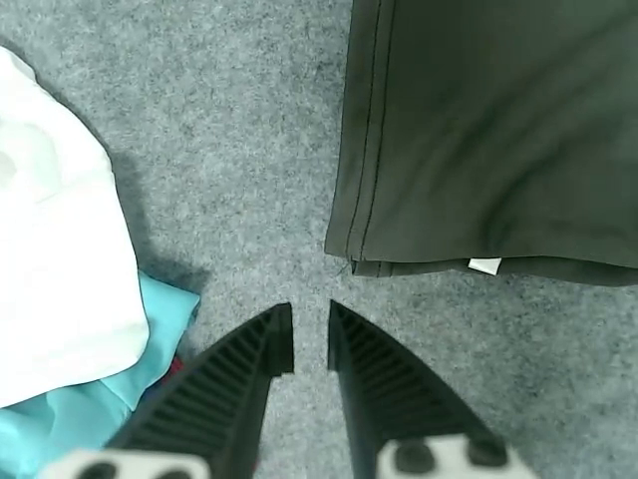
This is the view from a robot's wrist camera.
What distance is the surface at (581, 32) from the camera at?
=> 0.202 metres
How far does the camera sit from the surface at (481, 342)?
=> 0.232 metres
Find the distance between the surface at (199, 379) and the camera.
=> 0.096 metres
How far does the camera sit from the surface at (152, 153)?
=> 0.223 metres
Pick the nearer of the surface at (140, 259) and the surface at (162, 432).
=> the surface at (162, 432)
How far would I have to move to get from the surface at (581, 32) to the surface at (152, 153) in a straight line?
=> 0.208 metres
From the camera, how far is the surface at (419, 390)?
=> 0.094 metres
